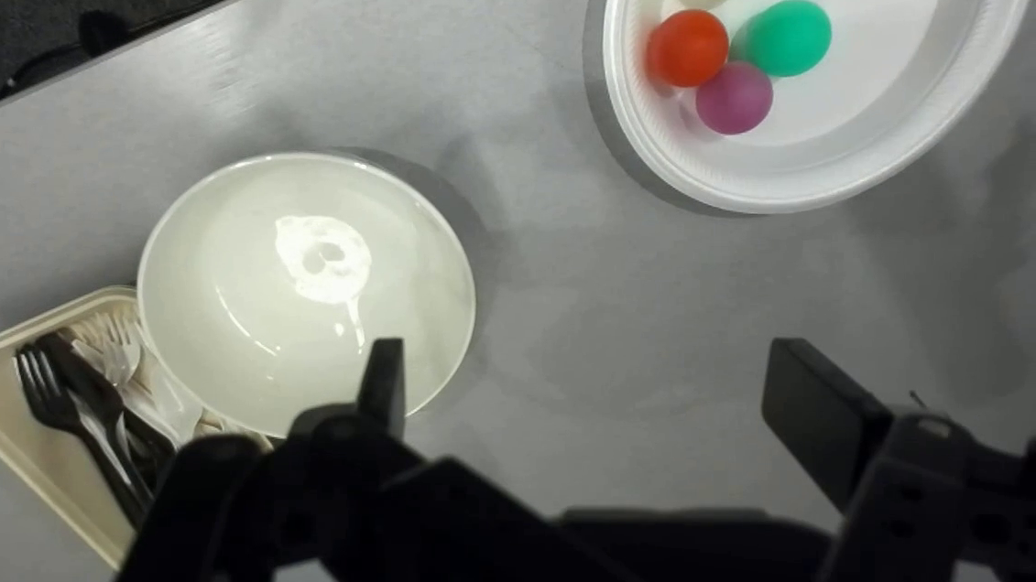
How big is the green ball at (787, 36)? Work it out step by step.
Actual size ≈ 4.1 cm
Opposite edges: (752, 18), (824, 55)
Size in the image = √((824 − 752)² + (55 − 18)²) = 81 px
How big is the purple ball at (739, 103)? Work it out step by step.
Actual size ≈ 3.4 cm
Opposite edges: (716, 76), (757, 124)
Size in the image = √((757 − 716)² + (124 − 76)²) = 63 px
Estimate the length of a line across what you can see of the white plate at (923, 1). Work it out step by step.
Actual size ≈ 21.1 cm
Opposite edges: (606, 77), (989, 77)
Size in the image = 989 − 606 = 383 px
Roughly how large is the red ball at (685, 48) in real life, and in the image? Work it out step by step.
Actual size ≈ 4.2 cm
Opposite edges: (646, 48), (728, 48)
Size in the image = 728 − 646 = 82 px
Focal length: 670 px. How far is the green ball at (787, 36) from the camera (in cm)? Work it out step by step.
Distance from the camera = focal length × actual size ÷ size in the image = 670 × 4.1 ÷ 81 = 33.9 cm
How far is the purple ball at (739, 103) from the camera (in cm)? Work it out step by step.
Distance from the camera = focal length × actual size ÷ size in the image = 670 × 3.4 ÷ 63 = 36.2 cm
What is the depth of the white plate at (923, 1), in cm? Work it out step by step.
Distance from the camera = focal length × actual size ÷ size in the image = 670 × 21.1 ÷ 383 = 36.9 cm
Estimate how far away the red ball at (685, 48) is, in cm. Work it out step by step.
Distance from the camera = focal length × actual size ÷ size in the image = 670 × 4.2 ÷ 82 = 34.3 cm
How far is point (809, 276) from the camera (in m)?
0.454
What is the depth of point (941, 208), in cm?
43.7
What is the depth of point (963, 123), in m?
0.412
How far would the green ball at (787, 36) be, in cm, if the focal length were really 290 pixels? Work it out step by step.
Distance from the camera = focal length × actual size ÷ size in the image = 290 × 4.1 ÷ 81 = 14.7 cm
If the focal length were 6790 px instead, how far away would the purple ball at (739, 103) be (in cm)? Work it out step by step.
Distance from the camera = focal length × actual size ÷ size in the image = 6790 × 3.4 ÷ 63 = 366.4 cm
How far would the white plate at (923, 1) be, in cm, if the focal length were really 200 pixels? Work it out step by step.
Distance from the camera = focal length × actual size ÷ size in the image = 200 × 21.1 ÷ 383 = 11.0 cm
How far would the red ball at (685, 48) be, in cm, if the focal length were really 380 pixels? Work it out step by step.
Distance from the camera = focal length × actual size ÷ size in the image = 380 × 4.2 ÷ 82 = 19.5 cm
